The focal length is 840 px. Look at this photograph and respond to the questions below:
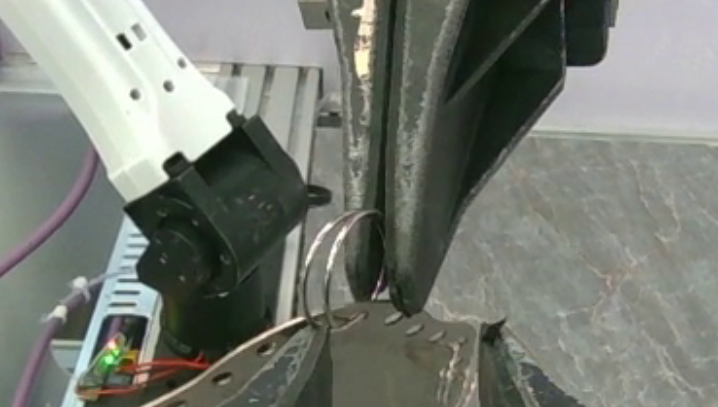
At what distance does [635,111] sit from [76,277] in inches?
20.68

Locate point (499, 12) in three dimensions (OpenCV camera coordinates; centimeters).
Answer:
(2.9, -3.9, 17.3)

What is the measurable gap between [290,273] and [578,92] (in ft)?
1.194

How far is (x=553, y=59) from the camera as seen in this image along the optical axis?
7.54 inches

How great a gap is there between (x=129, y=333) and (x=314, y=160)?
0.710 feet

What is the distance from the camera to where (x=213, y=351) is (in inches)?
20.26

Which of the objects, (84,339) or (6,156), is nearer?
(84,339)

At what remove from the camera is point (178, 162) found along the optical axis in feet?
1.390

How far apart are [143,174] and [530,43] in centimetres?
28.1

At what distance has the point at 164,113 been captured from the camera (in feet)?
1.407

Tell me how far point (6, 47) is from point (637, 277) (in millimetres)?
572

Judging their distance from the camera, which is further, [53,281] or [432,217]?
[53,281]

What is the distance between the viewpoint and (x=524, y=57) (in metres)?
0.191

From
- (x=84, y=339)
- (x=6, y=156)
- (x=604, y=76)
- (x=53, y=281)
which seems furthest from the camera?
(x=604, y=76)

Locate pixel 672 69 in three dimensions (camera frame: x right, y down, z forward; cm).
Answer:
(29.0, -12.4, 76.5)

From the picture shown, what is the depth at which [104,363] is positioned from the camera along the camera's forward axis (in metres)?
0.517

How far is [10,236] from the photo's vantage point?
0.604m

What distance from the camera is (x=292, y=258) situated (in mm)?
588

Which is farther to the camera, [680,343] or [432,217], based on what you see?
[680,343]

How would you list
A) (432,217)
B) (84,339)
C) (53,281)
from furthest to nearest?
(53,281)
(84,339)
(432,217)

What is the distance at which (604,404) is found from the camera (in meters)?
0.509

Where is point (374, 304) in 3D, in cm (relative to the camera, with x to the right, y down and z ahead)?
(0.3, 1.9, 15.5)
